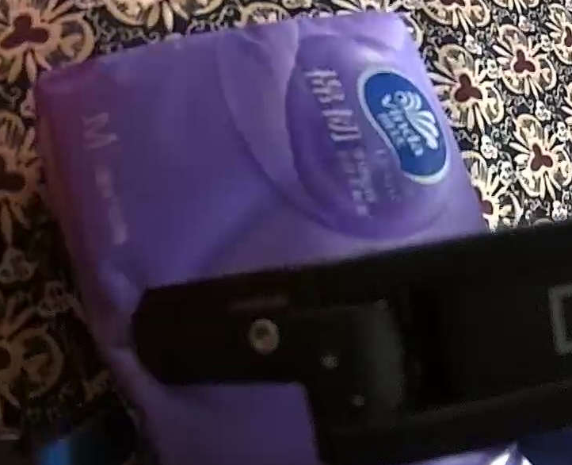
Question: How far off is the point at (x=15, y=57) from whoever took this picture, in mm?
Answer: I'd say 158 mm.

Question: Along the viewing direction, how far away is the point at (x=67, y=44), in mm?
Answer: Roughly 166 mm.

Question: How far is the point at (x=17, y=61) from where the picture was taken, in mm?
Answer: Somewhere near 158 mm.

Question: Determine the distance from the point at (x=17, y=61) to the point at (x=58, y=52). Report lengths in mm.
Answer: Close to 13 mm.

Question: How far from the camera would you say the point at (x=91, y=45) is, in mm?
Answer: 169 mm or so.

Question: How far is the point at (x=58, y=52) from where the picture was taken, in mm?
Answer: 164 mm, roughly.

